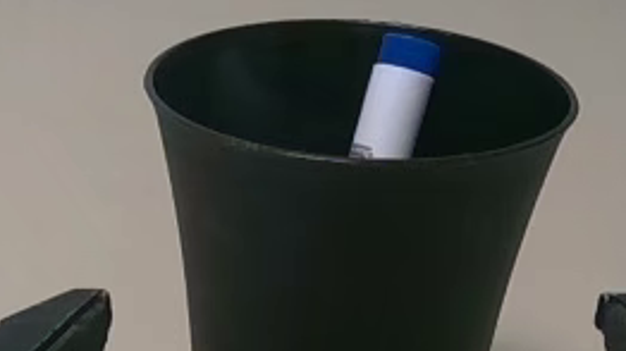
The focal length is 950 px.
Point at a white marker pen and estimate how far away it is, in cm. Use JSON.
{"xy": [393, 99], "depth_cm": 21.1}
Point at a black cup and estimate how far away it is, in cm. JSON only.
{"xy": [345, 347], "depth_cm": 17.8}
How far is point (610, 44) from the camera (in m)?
0.64
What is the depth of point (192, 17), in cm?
65.2
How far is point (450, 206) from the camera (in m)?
0.16
